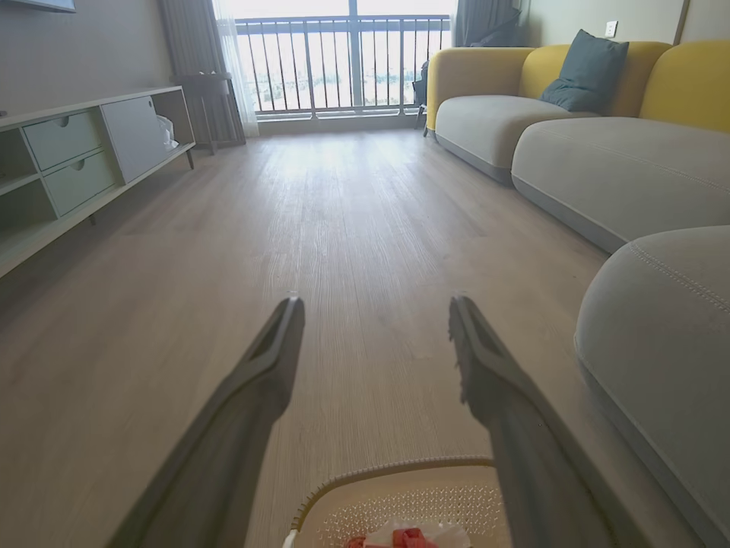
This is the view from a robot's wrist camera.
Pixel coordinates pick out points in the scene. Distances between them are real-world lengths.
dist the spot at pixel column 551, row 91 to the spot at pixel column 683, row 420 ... 180 cm
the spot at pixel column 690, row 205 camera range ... 82 cm
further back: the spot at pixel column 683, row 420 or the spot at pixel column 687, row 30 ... the spot at pixel column 687, row 30
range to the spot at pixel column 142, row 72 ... 226 cm
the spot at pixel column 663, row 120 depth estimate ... 136 cm
